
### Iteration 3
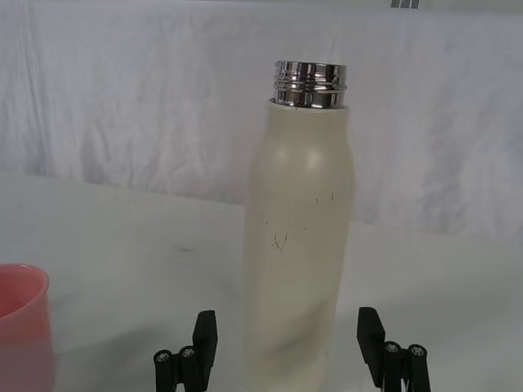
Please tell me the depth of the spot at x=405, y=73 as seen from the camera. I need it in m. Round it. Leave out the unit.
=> 0.51
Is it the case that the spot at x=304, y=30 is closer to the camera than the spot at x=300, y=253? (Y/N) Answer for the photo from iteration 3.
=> N
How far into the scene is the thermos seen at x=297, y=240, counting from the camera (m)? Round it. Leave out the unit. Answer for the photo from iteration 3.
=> 0.19

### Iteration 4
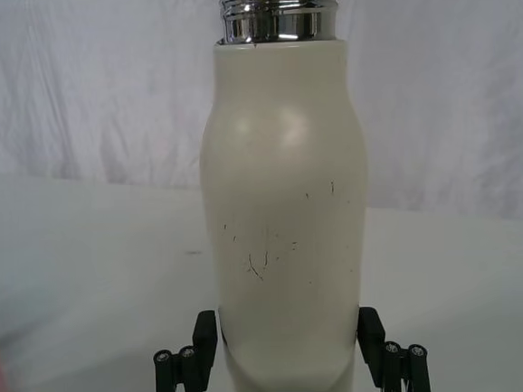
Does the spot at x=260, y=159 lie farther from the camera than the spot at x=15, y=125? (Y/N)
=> N
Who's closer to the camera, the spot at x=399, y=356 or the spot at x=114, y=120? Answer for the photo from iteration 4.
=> spot at x=399, y=356
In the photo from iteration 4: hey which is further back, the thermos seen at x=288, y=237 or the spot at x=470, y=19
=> spot at x=470, y=19
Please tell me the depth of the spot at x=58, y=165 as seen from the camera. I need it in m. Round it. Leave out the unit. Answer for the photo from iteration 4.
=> 0.72
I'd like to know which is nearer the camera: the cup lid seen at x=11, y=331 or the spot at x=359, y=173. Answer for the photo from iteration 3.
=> cup lid seen at x=11, y=331
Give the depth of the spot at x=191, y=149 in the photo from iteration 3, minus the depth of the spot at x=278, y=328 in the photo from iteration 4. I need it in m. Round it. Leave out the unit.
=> 0.50
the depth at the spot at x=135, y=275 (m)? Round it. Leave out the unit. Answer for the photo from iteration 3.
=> 0.39
